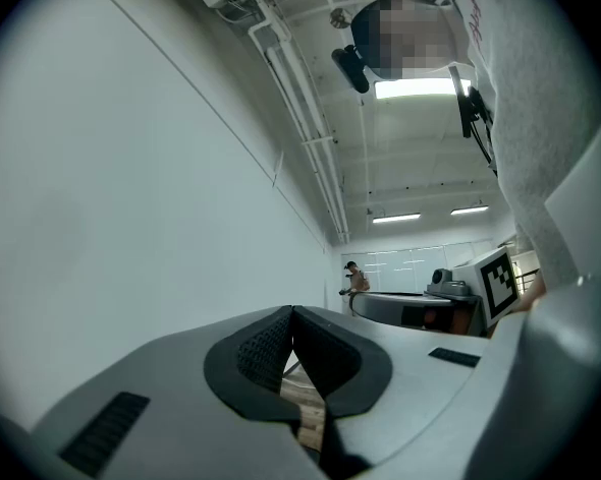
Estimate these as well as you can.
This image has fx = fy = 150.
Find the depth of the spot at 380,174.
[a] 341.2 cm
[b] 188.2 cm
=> [a]
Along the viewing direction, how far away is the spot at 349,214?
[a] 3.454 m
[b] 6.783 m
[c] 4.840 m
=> [c]
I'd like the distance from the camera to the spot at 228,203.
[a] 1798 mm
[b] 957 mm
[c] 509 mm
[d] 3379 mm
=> [b]
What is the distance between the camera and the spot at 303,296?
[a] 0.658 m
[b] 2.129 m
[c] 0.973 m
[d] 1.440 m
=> [b]
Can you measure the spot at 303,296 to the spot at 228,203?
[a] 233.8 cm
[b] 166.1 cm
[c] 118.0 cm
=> [b]
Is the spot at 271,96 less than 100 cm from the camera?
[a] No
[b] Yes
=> [a]
